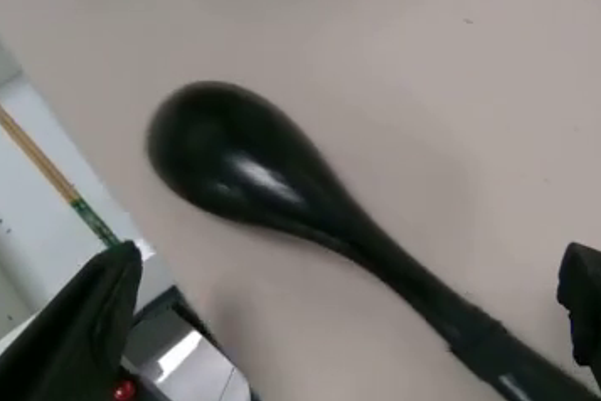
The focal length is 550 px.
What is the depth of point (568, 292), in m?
0.12
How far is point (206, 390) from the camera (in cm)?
72.2
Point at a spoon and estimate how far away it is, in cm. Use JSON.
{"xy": [369, 258], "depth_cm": 15.6}
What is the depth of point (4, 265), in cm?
60.3
